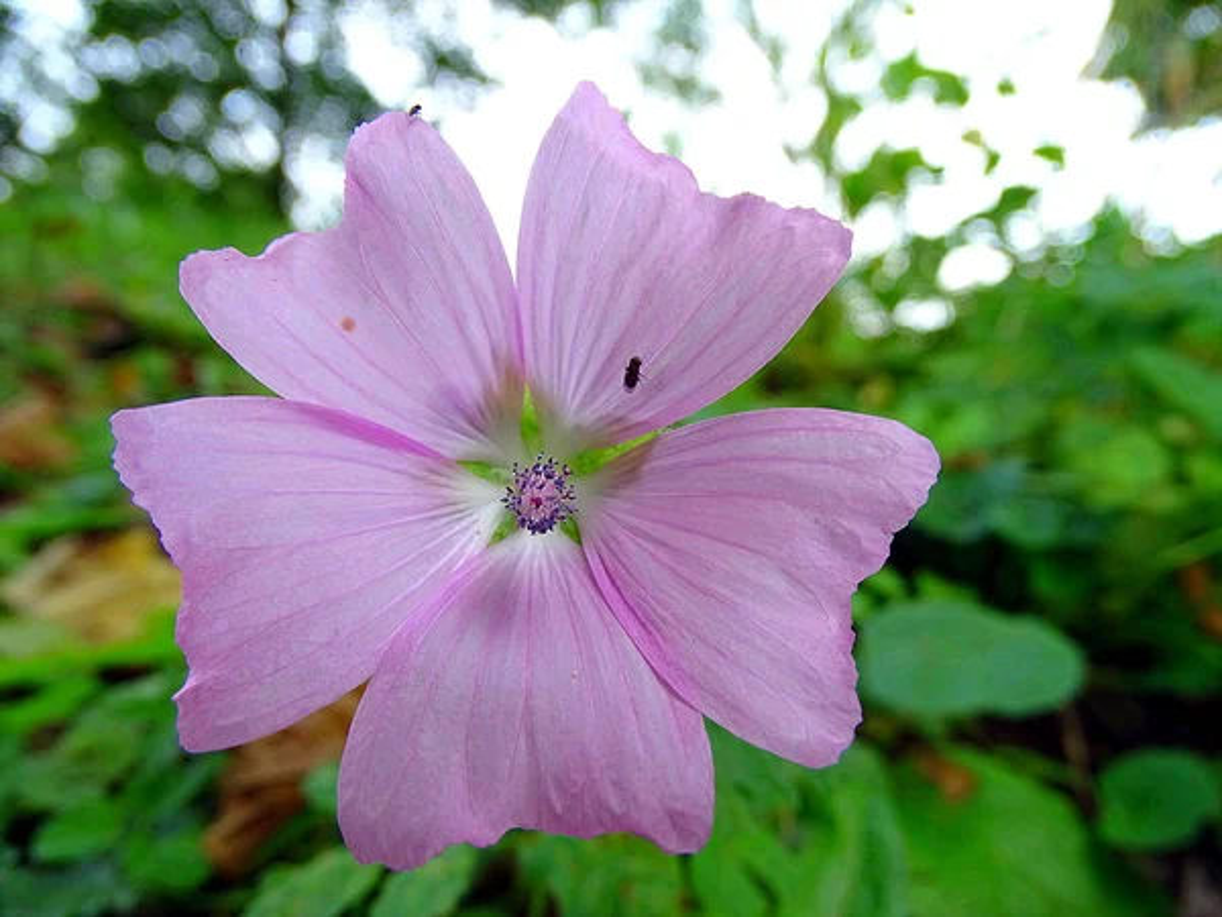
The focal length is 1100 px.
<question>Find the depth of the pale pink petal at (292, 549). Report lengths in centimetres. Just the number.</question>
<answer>7.3</answer>
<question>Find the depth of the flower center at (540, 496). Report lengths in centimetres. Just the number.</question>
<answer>8.7</answer>
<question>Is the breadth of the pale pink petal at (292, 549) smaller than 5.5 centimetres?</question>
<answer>yes</answer>
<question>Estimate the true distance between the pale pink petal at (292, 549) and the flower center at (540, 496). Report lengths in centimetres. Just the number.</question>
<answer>2.1</answer>
